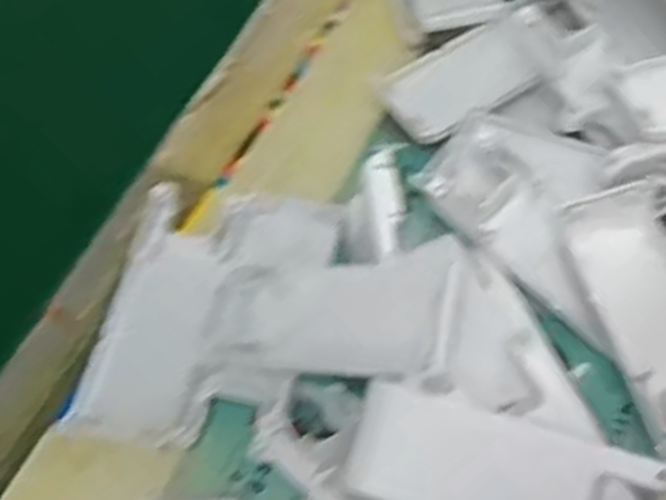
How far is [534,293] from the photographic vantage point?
0.375m

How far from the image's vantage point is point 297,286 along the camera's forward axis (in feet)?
1.214

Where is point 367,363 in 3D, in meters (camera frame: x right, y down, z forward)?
(0.013, 0.039, 0.341)

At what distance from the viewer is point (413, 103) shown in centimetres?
41.9

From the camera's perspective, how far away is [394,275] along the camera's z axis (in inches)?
13.97

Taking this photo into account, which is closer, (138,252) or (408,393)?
(408,393)

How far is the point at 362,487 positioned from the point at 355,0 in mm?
255

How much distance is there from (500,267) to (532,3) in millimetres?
132

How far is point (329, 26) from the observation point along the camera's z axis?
0.476 metres

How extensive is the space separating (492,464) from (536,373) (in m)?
0.036

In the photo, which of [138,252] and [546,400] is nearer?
[546,400]

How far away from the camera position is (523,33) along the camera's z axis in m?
0.420

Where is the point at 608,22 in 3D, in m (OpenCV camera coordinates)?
(0.121, -0.100, 0.419)

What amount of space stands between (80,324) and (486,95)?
19.3 cm

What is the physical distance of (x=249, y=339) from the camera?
37.4cm

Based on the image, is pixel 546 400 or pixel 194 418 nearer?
pixel 546 400

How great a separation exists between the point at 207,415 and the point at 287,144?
13.3 centimetres

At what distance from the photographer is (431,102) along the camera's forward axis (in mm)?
419

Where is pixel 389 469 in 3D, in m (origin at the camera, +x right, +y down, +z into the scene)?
(0.019, 0.072, 0.323)

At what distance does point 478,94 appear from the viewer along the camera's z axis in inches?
16.64

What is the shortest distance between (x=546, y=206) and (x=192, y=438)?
0.162m
